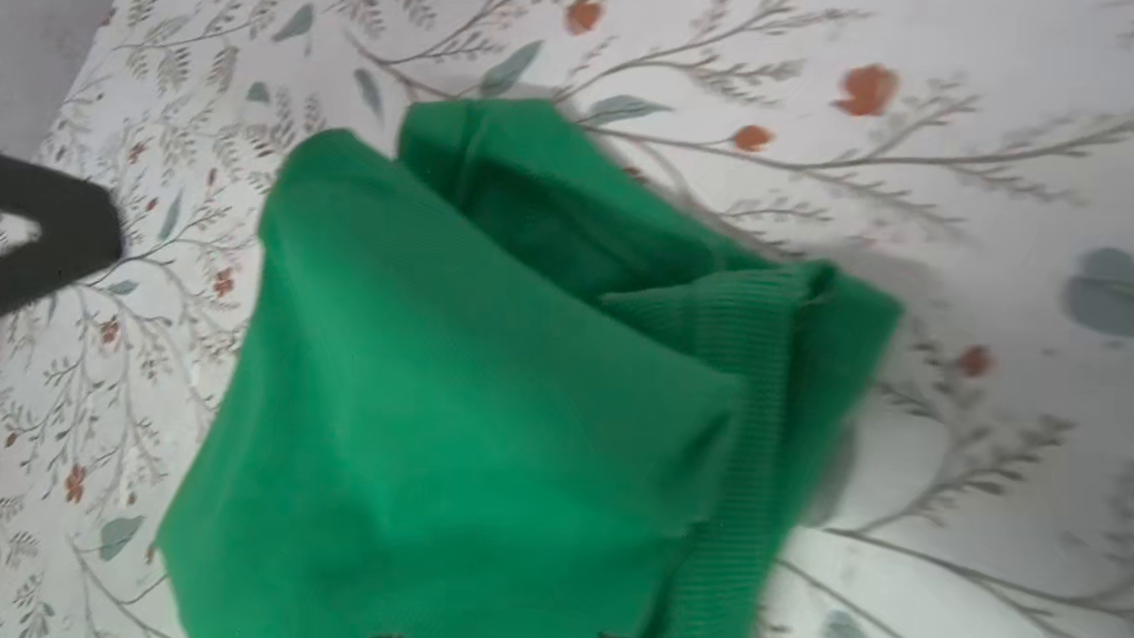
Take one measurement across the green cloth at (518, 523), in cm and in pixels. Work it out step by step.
True span ≈ 16.3 cm
Opposite edges: (227, 395), (750, 625)
Span in the image = √((750 - 227)² + (625 - 395)²) = 571 px
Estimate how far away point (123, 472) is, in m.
0.314
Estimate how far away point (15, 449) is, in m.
0.369
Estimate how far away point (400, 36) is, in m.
0.299
